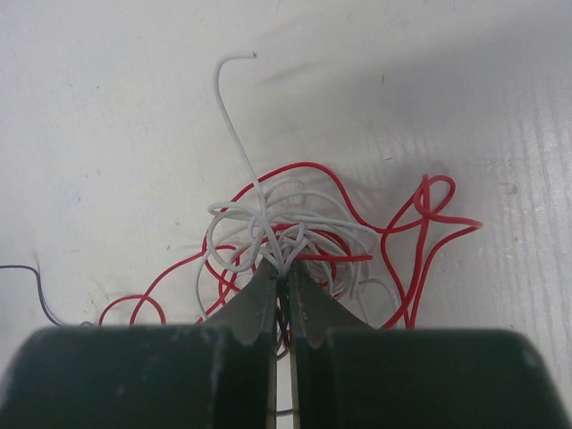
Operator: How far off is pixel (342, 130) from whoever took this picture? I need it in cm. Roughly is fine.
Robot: 15
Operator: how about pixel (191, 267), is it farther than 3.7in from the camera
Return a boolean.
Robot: True
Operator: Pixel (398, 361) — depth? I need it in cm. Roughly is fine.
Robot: 3
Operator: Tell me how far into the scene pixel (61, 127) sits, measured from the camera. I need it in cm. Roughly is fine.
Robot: 23
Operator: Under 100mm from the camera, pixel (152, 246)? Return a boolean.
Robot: False
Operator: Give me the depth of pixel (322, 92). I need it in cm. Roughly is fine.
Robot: 15
